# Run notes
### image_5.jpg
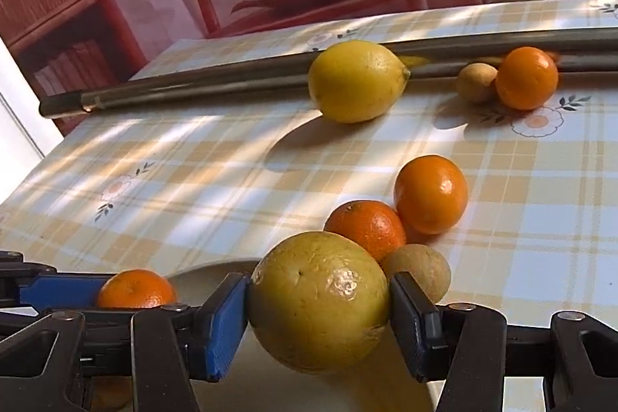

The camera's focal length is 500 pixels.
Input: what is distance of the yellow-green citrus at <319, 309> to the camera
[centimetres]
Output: around 11.6 centimetres
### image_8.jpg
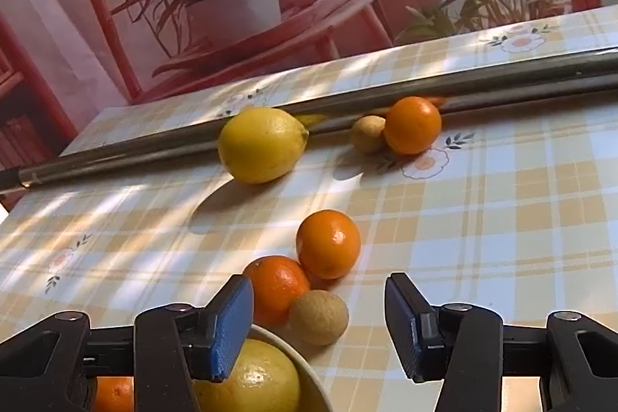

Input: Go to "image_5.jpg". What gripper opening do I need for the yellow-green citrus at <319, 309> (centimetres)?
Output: around 3.5 centimetres
